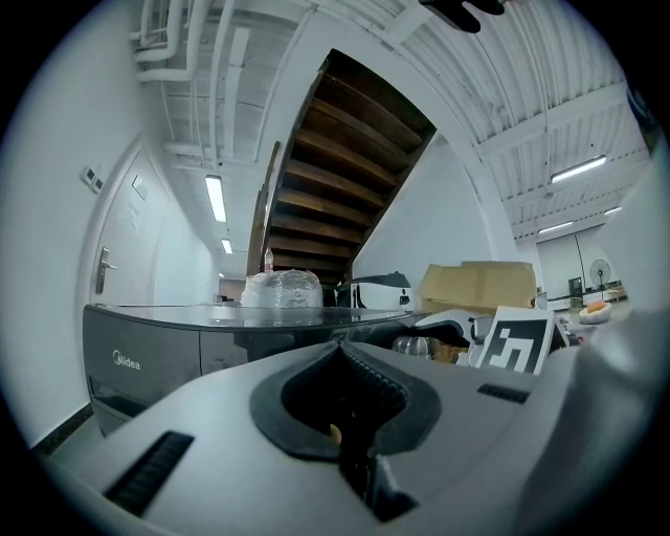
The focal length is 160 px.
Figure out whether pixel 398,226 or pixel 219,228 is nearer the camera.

pixel 398,226

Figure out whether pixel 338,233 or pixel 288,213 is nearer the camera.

pixel 288,213

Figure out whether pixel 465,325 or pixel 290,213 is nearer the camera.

pixel 465,325

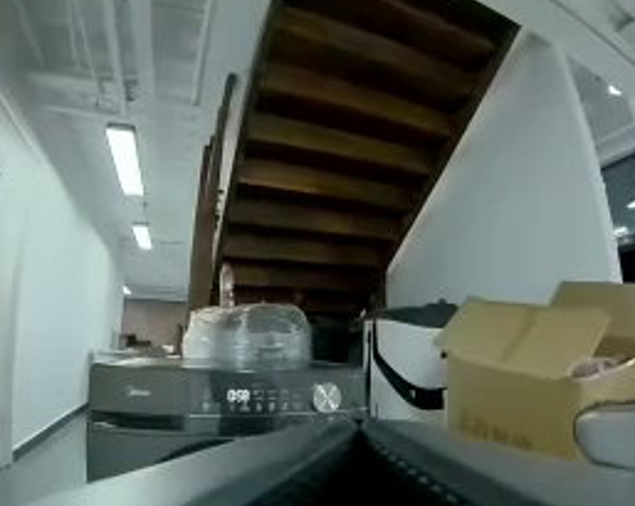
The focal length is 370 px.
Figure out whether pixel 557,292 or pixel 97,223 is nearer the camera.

pixel 557,292

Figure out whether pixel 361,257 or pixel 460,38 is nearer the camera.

pixel 460,38

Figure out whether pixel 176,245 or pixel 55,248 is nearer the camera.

pixel 55,248

